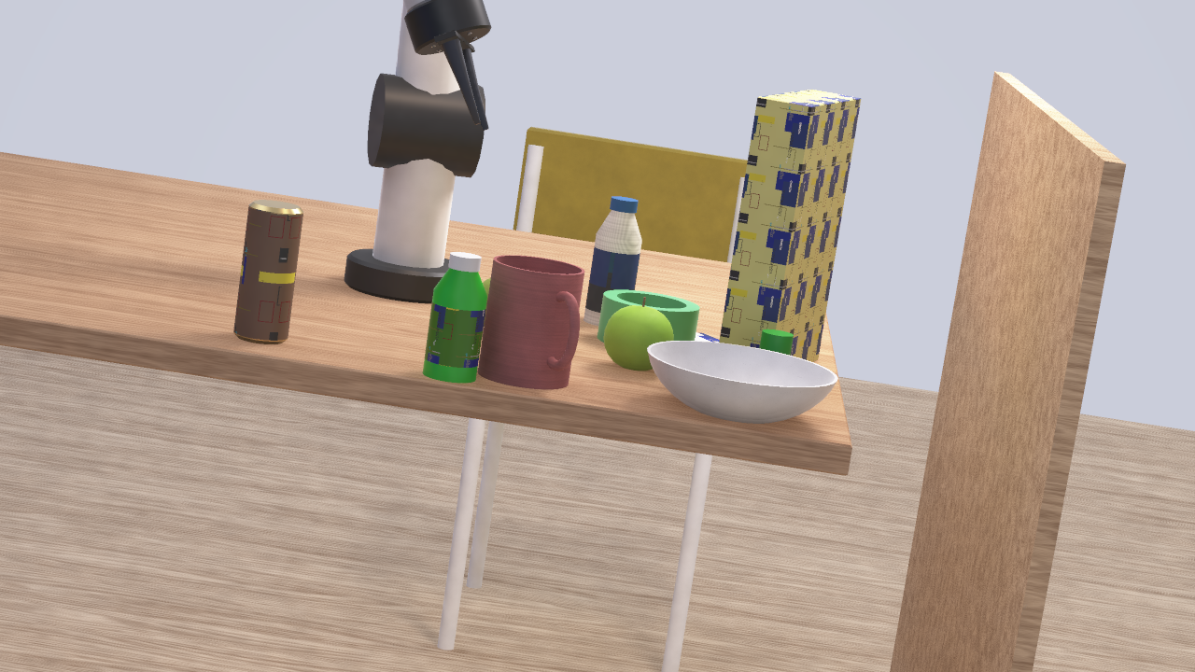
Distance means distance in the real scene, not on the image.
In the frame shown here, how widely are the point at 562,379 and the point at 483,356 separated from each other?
0.263 ft

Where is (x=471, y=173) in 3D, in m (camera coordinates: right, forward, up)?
(-0.139, 2.840, 0.180)

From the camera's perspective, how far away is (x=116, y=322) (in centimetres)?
249.2

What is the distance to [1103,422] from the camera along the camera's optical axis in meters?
7.124

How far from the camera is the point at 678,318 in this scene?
8.955ft

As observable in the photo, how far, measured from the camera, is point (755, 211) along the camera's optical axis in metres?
2.626

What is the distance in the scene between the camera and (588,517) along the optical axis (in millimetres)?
5317

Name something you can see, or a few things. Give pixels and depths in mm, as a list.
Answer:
- bottle (613, 256): 2826 mm

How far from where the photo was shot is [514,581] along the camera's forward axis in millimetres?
4790

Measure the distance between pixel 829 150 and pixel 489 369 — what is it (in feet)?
1.529

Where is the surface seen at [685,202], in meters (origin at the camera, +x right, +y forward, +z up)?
(0.156, 4.562, 0.237)

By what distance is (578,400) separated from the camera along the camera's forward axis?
2448 millimetres

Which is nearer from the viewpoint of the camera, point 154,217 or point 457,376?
point 457,376

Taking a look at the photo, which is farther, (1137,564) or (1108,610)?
(1137,564)

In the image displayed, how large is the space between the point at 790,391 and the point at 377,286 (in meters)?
0.592

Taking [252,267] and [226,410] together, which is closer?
[252,267]

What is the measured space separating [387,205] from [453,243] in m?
0.426

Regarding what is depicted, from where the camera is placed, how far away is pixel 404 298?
2.812 m
